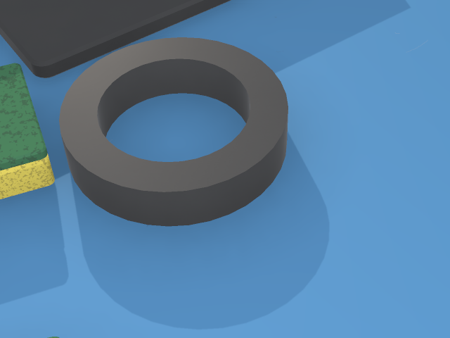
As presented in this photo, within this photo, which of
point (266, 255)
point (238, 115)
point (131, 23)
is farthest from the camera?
point (131, 23)

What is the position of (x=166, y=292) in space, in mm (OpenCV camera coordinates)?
(-25, 54, 344)

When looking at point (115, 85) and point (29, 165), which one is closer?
point (29, 165)

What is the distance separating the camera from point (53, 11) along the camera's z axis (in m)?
0.471

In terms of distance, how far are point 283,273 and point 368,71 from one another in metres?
0.148

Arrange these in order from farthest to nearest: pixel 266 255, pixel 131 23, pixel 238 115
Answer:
1. pixel 131 23
2. pixel 238 115
3. pixel 266 255

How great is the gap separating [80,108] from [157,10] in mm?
104

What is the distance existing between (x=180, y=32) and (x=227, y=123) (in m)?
0.085

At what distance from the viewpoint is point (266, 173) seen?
1.234ft

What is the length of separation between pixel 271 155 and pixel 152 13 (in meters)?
0.144

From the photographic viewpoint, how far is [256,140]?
37.4 cm

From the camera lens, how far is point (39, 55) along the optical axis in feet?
1.453

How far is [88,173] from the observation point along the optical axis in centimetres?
36.5

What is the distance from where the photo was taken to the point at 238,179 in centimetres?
36.1

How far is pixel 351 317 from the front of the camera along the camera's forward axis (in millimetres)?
333

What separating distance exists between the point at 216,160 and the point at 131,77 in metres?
0.081

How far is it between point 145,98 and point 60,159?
0.196ft

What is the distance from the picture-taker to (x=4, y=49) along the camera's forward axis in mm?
467

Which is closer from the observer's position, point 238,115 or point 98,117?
point 98,117

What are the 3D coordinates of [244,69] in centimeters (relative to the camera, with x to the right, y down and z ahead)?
(1.0, -5.2, 41.0)

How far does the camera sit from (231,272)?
35.1cm

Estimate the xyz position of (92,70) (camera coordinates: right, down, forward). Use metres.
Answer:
(-0.069, -0.051, 0.413)
